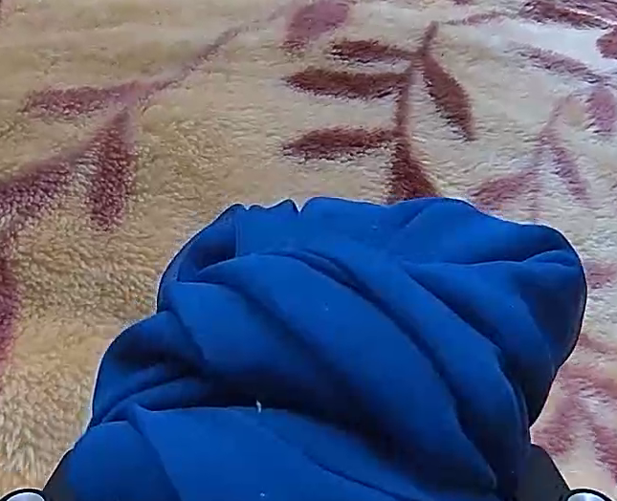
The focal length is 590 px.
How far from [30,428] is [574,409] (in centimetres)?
14.2

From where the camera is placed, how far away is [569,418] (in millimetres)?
147

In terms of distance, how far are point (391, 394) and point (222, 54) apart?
184mm

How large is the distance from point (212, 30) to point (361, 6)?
0.077m

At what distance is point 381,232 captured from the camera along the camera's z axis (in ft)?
0.303

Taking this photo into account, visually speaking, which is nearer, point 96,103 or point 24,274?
point 24,274

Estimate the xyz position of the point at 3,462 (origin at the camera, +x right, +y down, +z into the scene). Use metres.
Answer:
(-0.069, 0.048, 0.115)

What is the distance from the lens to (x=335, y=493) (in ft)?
0.223

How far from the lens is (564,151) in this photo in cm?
21.9

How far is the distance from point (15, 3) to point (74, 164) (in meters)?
0.131

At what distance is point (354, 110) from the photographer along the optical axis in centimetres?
20.9

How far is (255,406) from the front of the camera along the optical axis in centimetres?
7.7

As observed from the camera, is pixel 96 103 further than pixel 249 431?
Yes

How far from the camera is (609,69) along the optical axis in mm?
272

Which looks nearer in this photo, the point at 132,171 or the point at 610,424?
the point at 610,424

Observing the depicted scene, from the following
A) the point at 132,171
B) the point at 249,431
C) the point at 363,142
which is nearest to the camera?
the point at 249,431

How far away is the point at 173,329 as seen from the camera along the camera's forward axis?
8.3 centimetres

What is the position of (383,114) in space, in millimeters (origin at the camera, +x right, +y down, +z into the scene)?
(27, -50, 211)

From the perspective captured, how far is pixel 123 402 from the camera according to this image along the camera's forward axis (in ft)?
0.266

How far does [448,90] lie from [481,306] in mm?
168

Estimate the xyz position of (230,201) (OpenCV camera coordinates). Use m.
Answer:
(-0.023, -0.015, 0.175)

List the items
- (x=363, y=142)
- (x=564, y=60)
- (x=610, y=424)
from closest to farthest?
(x=610, y=424)
(x=363, y=142)
(x=564, y=60)

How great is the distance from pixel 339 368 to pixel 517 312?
28mm
